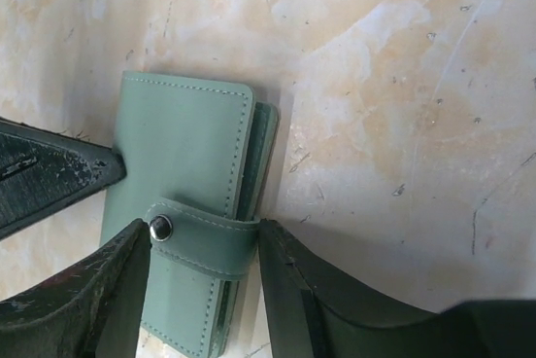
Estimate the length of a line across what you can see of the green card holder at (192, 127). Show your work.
True size ≈ 10.3 cm
Edges: (164, 341), (202, 80)
Apparent size = √((202 − 164)² + (341 − 80)²) = 264 px
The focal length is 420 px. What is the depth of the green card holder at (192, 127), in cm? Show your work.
Depth = focal length × true size / apparent size = 420 × 10.3 / 264 = 16.4 cm
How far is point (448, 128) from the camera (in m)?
0.11
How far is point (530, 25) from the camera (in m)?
0.10
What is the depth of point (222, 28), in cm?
16.7
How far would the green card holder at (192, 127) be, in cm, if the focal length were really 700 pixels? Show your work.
Depth = focal length × true size / apparent size = 700 × 10.3 / 264 = 27.3 cm
